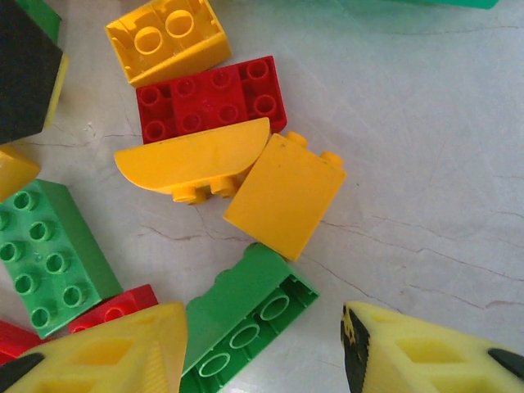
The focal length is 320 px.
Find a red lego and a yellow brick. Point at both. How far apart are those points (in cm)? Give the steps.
Red lego: at (237, 93), depth ≈ 13.8 cm
Yellow brick: at (282, 200), depth ≈ 11.9 cm
Difference in the image plane ≈ 4.9 cm
Depth difference = 13.8 - 11.9 = 1.9 cm
Straight-line distance = √(difference in the image plane² + depth difference²) = √(4.9² + 1.9²) = 5.3 cm
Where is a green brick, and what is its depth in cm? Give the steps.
Location: (53, 259)
Opposite edges: (15, 194), (80, 313)
Apparent span = √((80 - 15)² + (313 - 194)²) = 136 px
True span ≈ 6.0 cm
Distance from the camera = focal length · true span / apparent span = 320 · 6.0 / 136 = 14.1 cm
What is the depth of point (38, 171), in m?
0.165
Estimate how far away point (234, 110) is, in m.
0.137
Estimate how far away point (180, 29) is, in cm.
14.7
